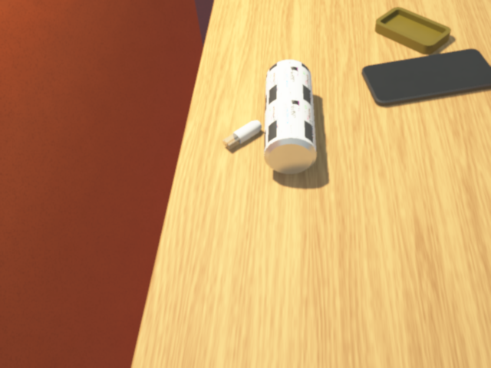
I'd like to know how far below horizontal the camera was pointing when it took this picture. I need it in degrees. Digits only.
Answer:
49
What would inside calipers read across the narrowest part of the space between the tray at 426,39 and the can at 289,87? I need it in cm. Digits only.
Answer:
15
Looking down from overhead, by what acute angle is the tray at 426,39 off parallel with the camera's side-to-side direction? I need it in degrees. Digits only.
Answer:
48
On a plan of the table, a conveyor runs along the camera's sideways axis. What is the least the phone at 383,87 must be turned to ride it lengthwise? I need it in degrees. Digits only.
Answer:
8
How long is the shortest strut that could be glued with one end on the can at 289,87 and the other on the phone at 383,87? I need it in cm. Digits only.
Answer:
7
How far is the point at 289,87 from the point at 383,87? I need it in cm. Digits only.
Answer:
13
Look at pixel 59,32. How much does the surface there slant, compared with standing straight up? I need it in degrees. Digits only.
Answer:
0
